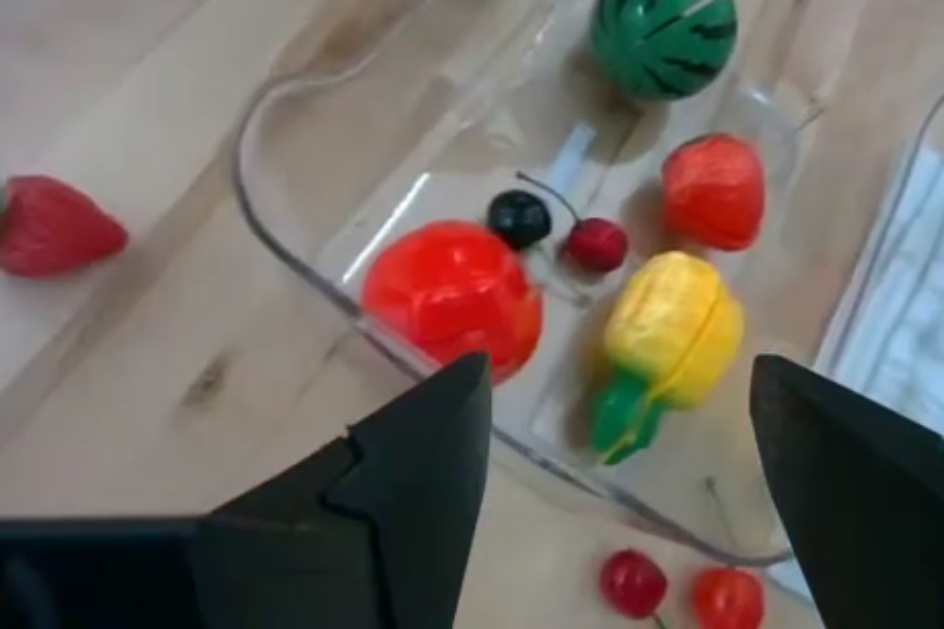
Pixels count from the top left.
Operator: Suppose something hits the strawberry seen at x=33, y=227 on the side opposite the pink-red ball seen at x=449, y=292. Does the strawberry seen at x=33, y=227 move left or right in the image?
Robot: right
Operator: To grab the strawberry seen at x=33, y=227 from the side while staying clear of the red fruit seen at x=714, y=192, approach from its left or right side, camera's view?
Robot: left
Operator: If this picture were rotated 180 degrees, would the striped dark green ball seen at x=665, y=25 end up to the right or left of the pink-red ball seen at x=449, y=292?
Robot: left
